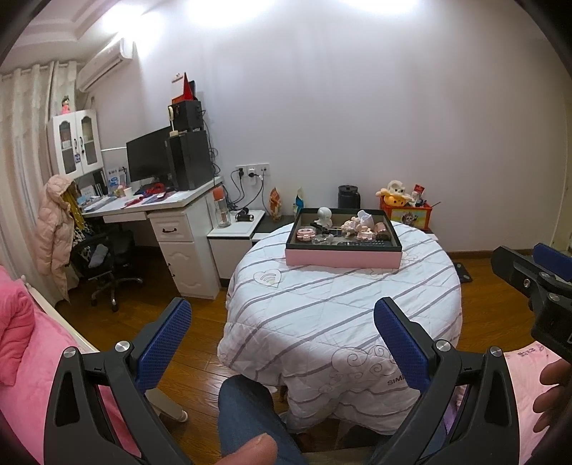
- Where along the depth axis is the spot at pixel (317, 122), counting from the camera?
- Approximately 1305 millimetres.
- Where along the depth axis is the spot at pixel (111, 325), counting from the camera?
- Approximately 1189 millimetres.
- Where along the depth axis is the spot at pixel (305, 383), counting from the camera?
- Approximately 336 millimetres.
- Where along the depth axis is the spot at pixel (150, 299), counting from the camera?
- Approximately 1477 millimetres.
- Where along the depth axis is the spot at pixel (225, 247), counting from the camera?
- Approximately 1403 millimetres.
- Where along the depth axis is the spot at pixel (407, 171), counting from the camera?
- Approximately 1318 millimetres.
